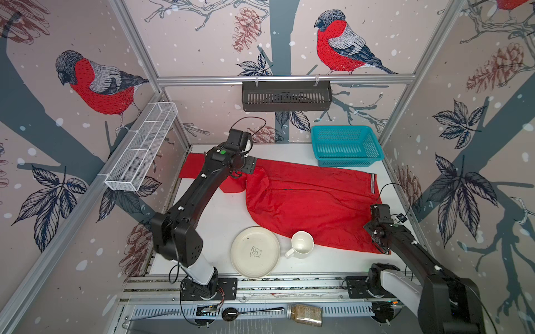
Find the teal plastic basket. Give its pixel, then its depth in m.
(353, 145), 1.240 m
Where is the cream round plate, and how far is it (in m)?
(255, 252), 0.832 m
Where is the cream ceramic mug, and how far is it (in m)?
(303, 242), 0.817 m
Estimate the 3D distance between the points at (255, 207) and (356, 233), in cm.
45.5
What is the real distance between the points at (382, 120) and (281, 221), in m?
0.825
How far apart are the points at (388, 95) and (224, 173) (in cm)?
95.1
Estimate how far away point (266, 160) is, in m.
1.183
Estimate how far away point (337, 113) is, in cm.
114.0
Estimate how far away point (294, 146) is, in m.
1.280
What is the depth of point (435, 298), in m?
0.407
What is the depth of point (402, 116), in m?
1.087
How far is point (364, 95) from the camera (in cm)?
105.3
